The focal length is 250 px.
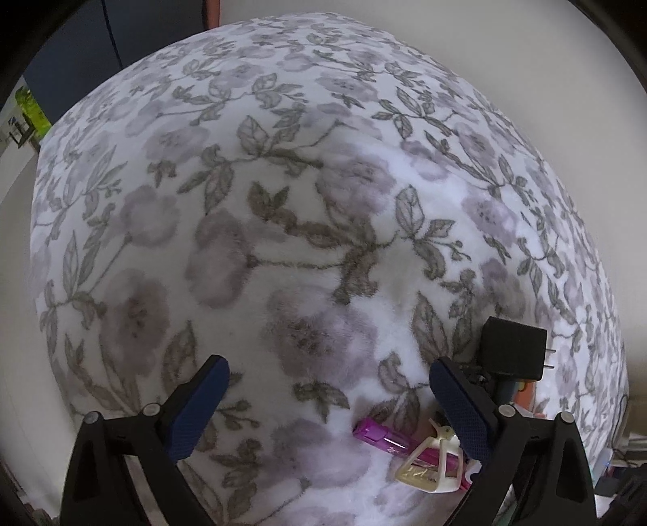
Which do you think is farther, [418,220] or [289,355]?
[418,220]

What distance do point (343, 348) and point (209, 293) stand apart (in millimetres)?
89

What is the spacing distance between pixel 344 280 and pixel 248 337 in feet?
0.23

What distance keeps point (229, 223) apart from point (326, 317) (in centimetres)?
8.9

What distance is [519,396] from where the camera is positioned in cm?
13.7

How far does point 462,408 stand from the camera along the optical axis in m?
0.08

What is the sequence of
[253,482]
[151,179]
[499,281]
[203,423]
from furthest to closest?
[499,281]
[151,179]
[253,482]
[203,423]

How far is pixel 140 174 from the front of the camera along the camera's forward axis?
153 millimetres

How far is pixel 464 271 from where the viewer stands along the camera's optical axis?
0.17m

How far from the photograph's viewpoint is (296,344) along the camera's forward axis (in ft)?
0.47

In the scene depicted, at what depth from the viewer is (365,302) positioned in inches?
6.16

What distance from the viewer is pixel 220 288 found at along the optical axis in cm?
14.4

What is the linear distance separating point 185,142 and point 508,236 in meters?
0.32

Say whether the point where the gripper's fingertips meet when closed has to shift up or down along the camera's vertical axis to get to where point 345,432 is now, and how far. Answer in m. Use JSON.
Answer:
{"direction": "down", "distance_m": 0.057}

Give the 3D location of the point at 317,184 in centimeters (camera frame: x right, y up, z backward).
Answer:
(-0.7, 7.3, -17.2)

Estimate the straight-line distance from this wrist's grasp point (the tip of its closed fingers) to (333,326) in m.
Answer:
0.02

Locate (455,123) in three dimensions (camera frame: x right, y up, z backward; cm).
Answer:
(15.8, 19.8, -23.0)

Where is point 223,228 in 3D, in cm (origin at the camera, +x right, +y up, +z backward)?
(-7.0, 3.8, -15.3)

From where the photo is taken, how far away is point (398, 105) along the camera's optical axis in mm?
218

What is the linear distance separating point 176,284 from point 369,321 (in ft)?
0.42

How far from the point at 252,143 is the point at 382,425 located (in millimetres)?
229

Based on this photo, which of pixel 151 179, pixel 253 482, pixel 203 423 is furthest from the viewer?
pixel 151 179

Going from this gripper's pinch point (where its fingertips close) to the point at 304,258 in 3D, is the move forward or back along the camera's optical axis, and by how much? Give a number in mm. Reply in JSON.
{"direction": "forward", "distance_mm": 26}

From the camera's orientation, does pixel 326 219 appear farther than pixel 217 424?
Yes

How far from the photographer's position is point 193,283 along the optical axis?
141mm

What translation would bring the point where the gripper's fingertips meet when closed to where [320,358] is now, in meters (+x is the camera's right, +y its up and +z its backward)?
(-0.004, -0.010, -0.013)

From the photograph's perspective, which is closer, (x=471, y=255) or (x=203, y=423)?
(x=203, y=423)
